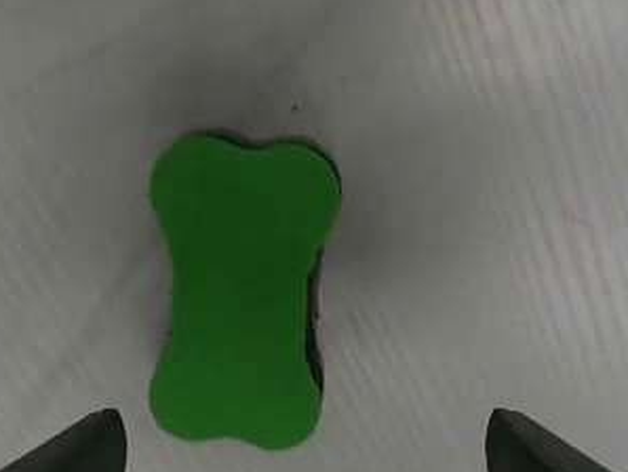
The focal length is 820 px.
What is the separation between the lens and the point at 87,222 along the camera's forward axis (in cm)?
19.4

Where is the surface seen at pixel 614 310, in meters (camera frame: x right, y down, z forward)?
(0.071, 0.018, 0.194)

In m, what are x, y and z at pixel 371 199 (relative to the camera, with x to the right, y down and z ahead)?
(0.013, -0.008, 0.189)

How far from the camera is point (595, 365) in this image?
0.20 metres

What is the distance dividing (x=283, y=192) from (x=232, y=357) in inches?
1.54

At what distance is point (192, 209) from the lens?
0.17 meters

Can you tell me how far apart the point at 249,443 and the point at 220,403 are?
12 mm

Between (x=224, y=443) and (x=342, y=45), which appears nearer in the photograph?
(x=342, y=45)

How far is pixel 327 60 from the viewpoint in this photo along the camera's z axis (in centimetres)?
18.2

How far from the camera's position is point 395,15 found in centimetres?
17.9

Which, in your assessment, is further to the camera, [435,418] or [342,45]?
[435,418]

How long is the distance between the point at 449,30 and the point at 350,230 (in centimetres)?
4.8

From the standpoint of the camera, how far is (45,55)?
7.25 inches

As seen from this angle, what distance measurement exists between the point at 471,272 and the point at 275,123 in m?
0.06

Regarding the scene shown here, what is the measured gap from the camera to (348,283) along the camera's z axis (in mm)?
195

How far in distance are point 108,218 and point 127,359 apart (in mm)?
36

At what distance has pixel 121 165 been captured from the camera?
19.0 cm

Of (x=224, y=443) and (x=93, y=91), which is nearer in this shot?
(x=93, y=91)

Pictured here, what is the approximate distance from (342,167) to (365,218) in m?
0.01

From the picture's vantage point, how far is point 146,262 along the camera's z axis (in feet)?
0.64

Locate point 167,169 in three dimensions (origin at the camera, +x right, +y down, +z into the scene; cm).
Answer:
(-3.0, -1.3, 17.3)
